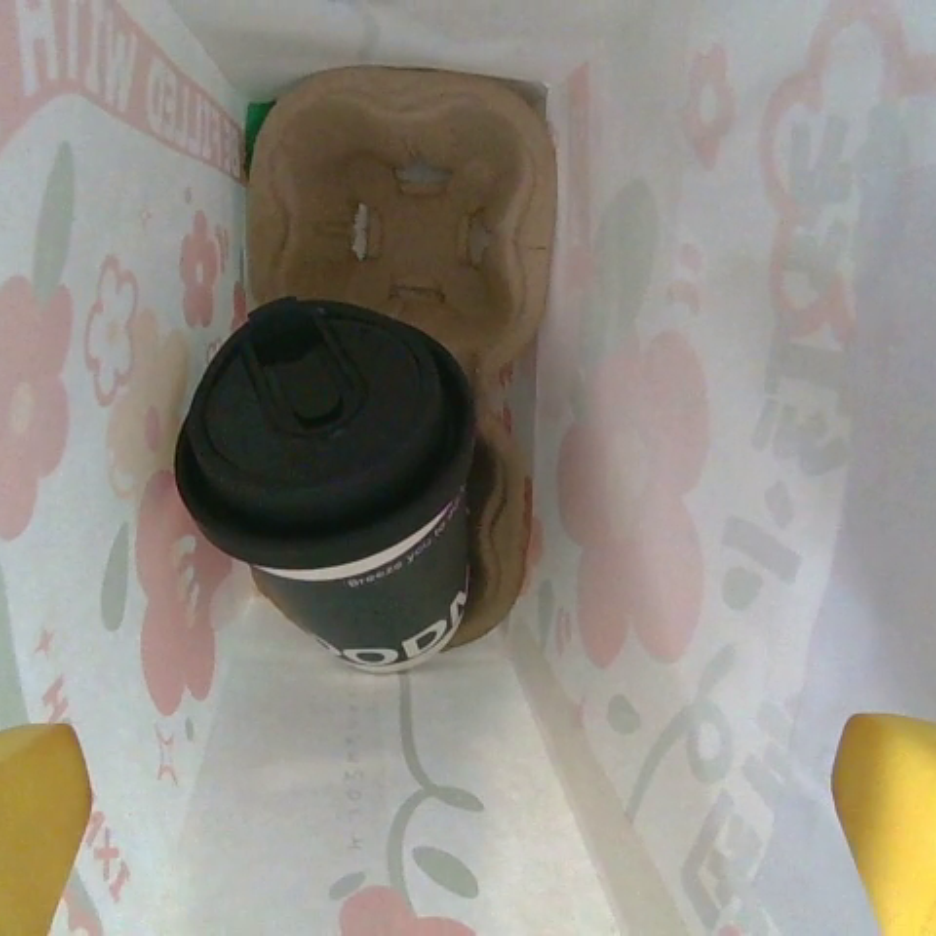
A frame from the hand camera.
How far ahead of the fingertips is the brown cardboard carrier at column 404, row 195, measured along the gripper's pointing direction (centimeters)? 22 cm
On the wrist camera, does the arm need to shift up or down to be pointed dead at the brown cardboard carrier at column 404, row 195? up
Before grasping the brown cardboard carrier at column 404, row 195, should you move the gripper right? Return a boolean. false
